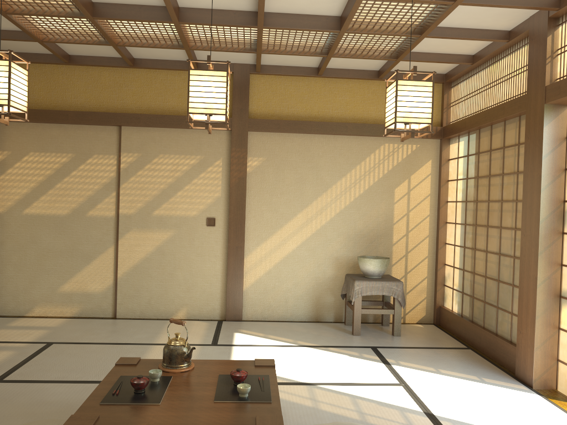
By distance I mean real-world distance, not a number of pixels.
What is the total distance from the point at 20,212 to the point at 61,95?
1423 millimetres

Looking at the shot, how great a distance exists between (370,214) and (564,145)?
2.42 metres

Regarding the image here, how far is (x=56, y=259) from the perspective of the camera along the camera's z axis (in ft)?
18.7

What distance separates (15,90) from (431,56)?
155 inches

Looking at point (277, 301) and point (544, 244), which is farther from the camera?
point (277, 301)

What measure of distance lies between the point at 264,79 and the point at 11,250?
3.53 metres

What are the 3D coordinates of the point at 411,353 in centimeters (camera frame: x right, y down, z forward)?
(121, 134, 465)

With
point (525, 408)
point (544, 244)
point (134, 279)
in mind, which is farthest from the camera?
point (134, 279)

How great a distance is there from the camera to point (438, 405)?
3.45m

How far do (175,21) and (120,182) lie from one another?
2.22 meters

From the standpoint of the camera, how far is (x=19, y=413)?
122 inches

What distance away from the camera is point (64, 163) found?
18.6ft

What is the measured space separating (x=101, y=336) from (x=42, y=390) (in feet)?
4.61

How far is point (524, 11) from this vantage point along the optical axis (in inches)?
156

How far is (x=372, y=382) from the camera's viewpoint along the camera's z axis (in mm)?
3862

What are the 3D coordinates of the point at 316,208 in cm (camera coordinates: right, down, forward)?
(39, -5, 584)

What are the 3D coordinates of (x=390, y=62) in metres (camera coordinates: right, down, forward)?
(1.15, -1.62, 5.30)

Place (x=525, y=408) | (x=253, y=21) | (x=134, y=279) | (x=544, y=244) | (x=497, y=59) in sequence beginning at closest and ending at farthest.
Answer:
1. (x=525, y=408)
2. (x=544, y=244)
3. (x=253, y=21)
4. (x=497, y=59)
5. (x=134, y=279)

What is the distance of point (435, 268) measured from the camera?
19.5 feet

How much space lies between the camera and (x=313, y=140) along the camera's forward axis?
5.82m

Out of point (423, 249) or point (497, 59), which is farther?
point (423, 249)

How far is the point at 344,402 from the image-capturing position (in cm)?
345

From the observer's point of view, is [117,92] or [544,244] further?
[117,92]
